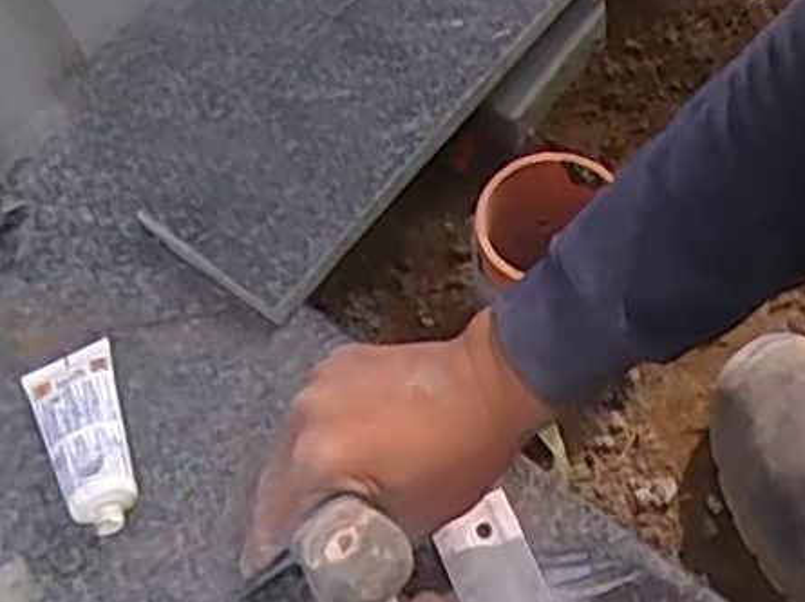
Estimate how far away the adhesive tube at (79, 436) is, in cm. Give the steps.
Edges: (56, 359), (120, 531)
True size: about 8.9 cm
Apparent size = sqrt((120 - 56)^2 + (531 - 359)^2) = 184 px
Focal length: about 1090 px
Depth = focal length * true size / apparent size = 1090 * 8.9 / 184 = 52.7 cm
